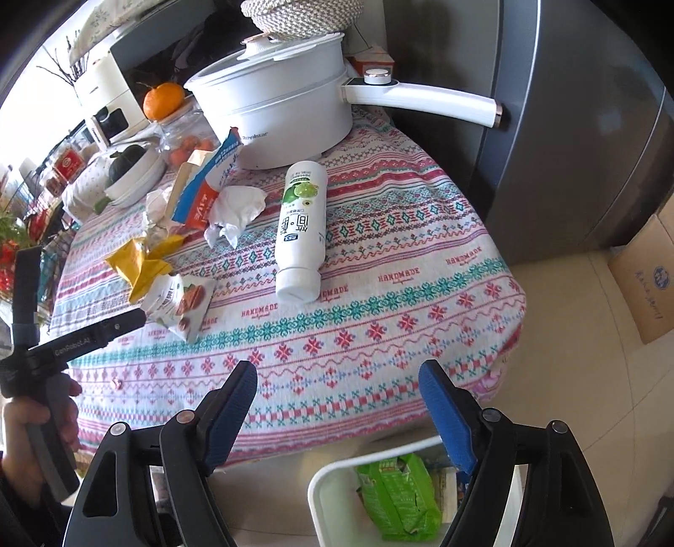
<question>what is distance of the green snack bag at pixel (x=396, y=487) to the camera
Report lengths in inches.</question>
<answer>About 11.1 inches</answer>
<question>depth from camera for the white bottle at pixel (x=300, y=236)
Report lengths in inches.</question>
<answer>About 8.8 inches</answer>
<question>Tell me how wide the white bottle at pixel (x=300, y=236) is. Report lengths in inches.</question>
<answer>About 1.7 inches</answer>
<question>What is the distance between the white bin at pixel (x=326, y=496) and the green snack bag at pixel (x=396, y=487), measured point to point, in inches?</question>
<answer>About 4.6 inches</answer>
